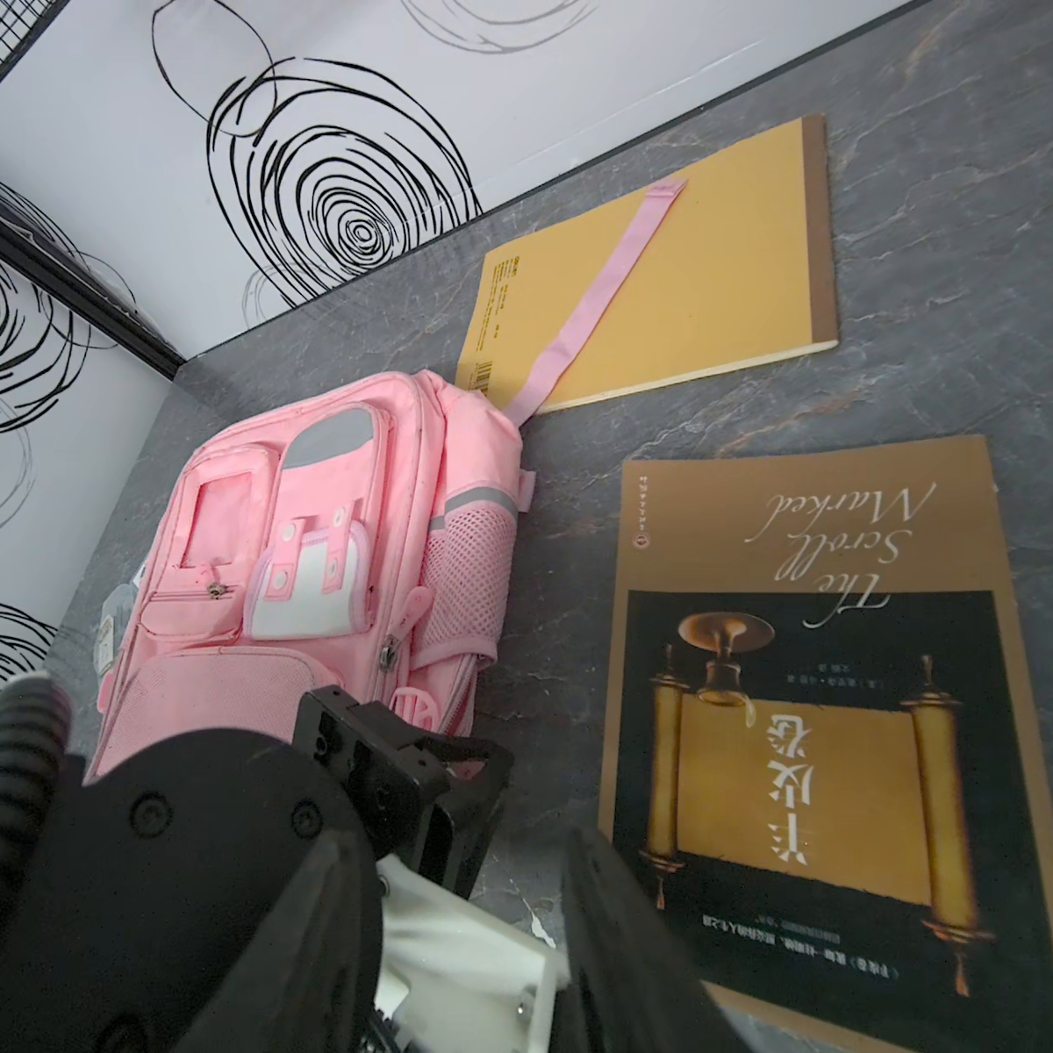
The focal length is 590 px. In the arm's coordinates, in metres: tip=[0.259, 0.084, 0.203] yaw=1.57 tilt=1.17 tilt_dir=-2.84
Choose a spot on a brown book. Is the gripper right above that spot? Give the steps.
Brown book: at (809, 730)
Where the gripper would land: (728, 912)
Error right in the image ≈ 0.044 m
Error up in the image ≈ 0.055 m
Image right, in the arm's axes = (cos(yaw), sin(yaw)) = (cos(1.57), sin(1.57)) = (0.001, 1.000)
Image up, in the arm's axes = (-sin(yaw), cos(yaw)) = (-1.000, 0.001)
Move = error right × image right + error up × image up = 0.044 × (0.001, 1.000) + 0.055 × (-1.000, 0.001) = (-0.055, 0.044) m
New position = tip + move = (0.259, 0.084) + (-0.055, 0.044) = (0.204, 0.128) m
Length of the move = √((-0.055)² + 0.044²) = 0.070 m
Lined up (within 0.02 m)? 0.070 ≥ 0.02, so no
